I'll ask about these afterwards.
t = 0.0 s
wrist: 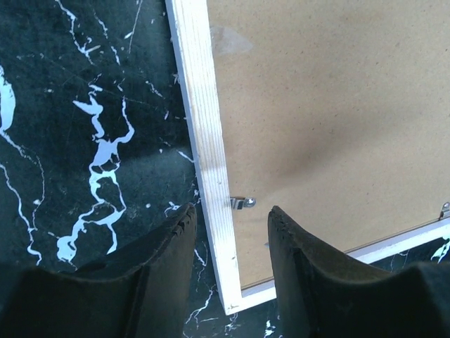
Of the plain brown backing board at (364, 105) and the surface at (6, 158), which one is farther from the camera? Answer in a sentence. Of the two, the surface at (6, 158) and the plain brown backing board at (364, 105), the farther is the plain brown backing board at (364, 105).
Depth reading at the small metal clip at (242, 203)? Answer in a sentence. The small metal clip at (242, 203) lies at roughly 20.0 centimeters from the camera.
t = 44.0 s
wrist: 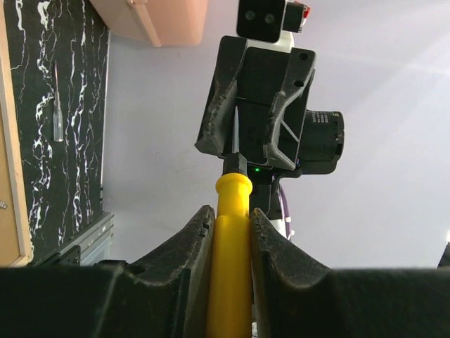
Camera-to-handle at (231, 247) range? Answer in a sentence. From the lens, the handle at (231, 247) is about 11.8 centimeters away.
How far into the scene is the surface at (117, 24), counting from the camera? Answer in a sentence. The photo places the surface at (117, 24) at a depth of 66.0 centimeters.
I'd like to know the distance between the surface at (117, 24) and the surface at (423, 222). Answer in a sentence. In the real scene, the surface at (117, 24) and the surface at (423, 222) are separated by 92.3 centimeters, point to point.
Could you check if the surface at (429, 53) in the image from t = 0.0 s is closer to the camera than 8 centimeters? no
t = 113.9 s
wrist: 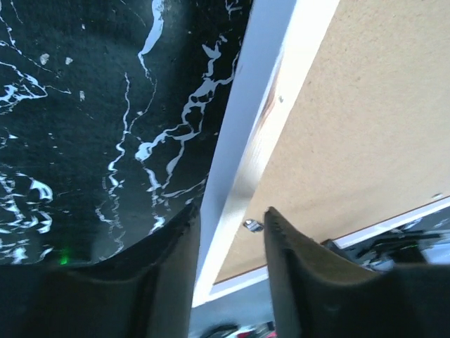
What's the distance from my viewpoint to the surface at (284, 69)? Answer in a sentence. The camera sees the surface at (284, 69) at a depth of 9.5 centimeters.
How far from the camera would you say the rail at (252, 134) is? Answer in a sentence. The rail at (252, 134) has a depth from the camera of 11.3 centimeters.
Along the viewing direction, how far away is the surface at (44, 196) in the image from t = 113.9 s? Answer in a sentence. Relative to the camera, the surface at (44, 196) in the image from t = 113.9 s sits at a depth of 25.2 centimeters.
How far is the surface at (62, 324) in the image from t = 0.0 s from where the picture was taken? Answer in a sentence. The camera is separated from the surface at (62, 324) in the image from t = 0.0 s by 4.2 centimeters.
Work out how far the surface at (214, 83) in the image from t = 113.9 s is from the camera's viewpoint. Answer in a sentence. From the look of it, the surface at (214, 83) in the image from t = 113.9 s is 20.5 centimeters from the camera.
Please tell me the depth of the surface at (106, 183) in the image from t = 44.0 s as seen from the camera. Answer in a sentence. Looking through the camera, the surface at (106, 183) in the image from t = 44.0 s is about 85.0 centimeters away.
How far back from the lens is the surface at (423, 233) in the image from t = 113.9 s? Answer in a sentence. The estimated depth of the surface at (423, 233) in the image from t = 113.9 s from the camera is 58.8 centimeters.
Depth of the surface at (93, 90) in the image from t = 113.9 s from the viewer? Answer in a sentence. From the look of it, the surface at (93, 90) in the image from t = 113.9 s is 18.9 centimeters from the camera.
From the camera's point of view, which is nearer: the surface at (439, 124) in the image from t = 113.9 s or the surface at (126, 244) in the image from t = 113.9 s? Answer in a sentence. The surface at (439, 124) in the image from t = 113.9 s and the surface at (126, 244) in the image from t = 113.9 s differ in depth, and the closer of them is the surface at (439, 124) in the image from t = 113.9 s.
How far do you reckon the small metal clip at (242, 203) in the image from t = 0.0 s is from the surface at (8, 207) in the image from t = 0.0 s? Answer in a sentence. The distance of the small metal clip at (242, 203) in the image from t = 0.0 s from the surface at (8, 207) in the image from t = 0.0 s is about 13.4 centimeters.
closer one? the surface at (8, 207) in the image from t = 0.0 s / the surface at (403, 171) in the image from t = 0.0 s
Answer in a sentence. Depth-wise, of the surface at (8, 207) in the image from t = 0.0 s and the surface at (403, 171) in the image from t = 0.0 s, the nearer is the surface at (8, 207) in the image from t = 0.0 s.
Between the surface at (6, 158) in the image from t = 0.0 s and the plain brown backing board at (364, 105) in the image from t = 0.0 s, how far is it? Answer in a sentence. A string stretched from the plain brown backing board at (364, 105) in the image from t = 0.0 s to the surface at (6, 158) in the image from t = 0.0 s would measure 20.8 centimeters.
